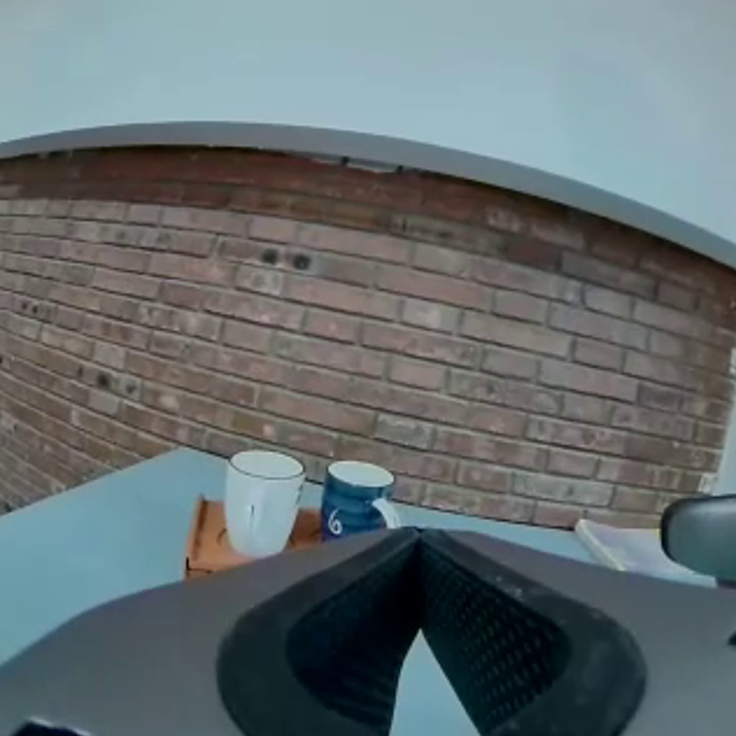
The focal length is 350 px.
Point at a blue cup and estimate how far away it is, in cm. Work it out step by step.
Location: (352, 504)
Edge pixels: (321, 503), (391, 492)
Size in the image = √((391 − 321)² + (503 − 492)²) = 71 px
Real size ≈ 7.3 cm
Distance from the camera = focal length × real size / size in the image = 350 × 7.3 / 71 = 36.0 cm
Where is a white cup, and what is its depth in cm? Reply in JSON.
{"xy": [266, 483], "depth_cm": 29.8}
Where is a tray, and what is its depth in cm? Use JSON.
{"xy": [208, 553], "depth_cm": 28.7}
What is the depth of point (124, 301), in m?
0.688
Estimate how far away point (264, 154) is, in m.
0.679
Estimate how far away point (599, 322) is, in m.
0.676
